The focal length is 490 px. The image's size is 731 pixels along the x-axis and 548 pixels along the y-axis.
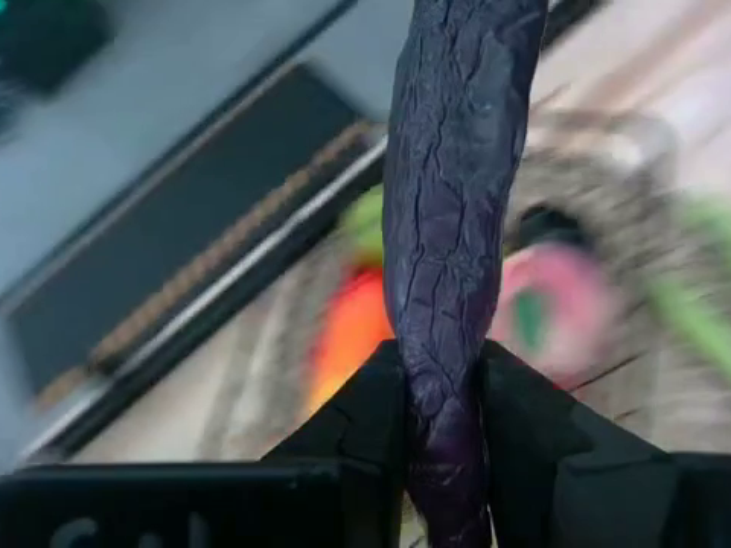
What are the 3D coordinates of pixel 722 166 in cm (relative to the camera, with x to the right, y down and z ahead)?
(28.6, -8.6, 38.1)

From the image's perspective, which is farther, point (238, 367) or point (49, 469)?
point (238, 367)

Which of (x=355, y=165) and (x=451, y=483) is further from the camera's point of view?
(x=355, y=165)

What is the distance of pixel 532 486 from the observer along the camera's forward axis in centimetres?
6.5

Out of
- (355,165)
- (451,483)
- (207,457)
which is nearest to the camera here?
(451,483)

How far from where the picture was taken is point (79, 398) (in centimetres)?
45.9

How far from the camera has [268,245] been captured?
47.0 cm

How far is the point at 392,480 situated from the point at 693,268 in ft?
1.238

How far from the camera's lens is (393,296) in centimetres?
9.2

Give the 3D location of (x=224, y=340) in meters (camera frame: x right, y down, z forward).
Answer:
(-0.127, 0.060, 0.453)

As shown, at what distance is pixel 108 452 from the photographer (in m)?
0.441

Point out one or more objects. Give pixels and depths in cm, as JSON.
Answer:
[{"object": "dark purple aubergine", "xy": [453, 169], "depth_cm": 9.0}]

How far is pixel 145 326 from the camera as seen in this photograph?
47.3cm

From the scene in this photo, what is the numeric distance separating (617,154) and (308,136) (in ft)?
0.970

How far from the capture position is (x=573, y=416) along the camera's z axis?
6.9 centimetres

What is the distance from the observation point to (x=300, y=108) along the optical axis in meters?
0.535

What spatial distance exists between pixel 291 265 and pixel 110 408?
207 millimetres

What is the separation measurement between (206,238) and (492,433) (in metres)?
0.461
